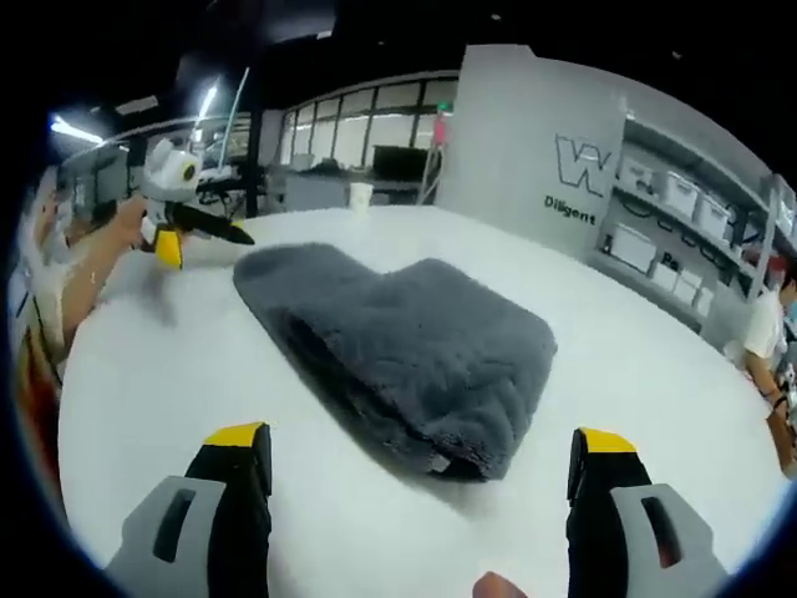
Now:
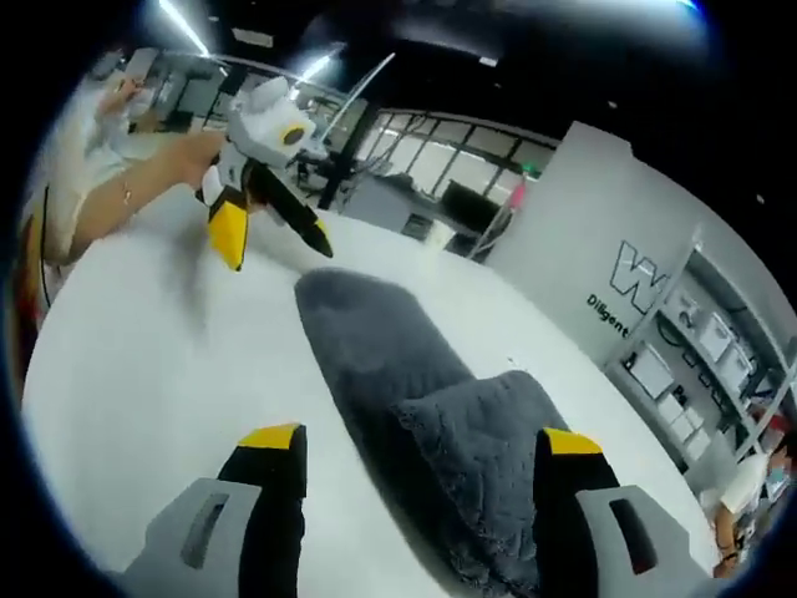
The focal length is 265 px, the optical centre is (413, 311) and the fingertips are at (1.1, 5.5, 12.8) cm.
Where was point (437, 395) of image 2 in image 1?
[336, 293]
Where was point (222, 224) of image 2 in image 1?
[162, 246]
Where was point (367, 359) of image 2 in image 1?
[292, 298]
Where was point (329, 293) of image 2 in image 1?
[256, 268]
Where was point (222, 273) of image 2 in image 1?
[179, 293]
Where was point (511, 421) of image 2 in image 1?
[415, 293]
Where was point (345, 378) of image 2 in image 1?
[275, 316]
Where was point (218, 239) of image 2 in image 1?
[163, 256]
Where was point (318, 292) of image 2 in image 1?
[248, 271]
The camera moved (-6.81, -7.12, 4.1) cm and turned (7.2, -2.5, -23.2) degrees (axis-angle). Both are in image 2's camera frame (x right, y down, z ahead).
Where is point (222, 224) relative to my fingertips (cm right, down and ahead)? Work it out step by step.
In image 1: (162, 246)
Lens distortion: too large to triangulate
Depth ≈ 15.8 cm
Right of the camera ≈ -14.9 cm
Down from the camera ≈ -6.8 cm
From the fingertips = (right, down, depth) − fingertips = (-14.9, -6.8, 15.8) − (1.1, 5.5, 12.8) = (-16.0, -12.3, 3.0) cm
Between the fingers? no
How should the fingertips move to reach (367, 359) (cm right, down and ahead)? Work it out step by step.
In image 1: (292, 298)
Lens distortion: too large to triangulate
Depth ≈ 22.4 cm
Right of the camera = (x − centre x) × depth ÷ focal length = (367 − 413) × 22.4 ÷ 265 = -3.9 cm
Down from the camera = (y − centre y) × depth ÷ focal length = (359 − 311) × 22.4 ÷ 265 = 4.1 cm
From the fingertips = (right, down, depth) − fingertips = (-3.9, 4.1, 22.4) − (1.1, 5.5, 12.8) = (-5.0, -1.4, 9.6) cm
Between the fingers? no
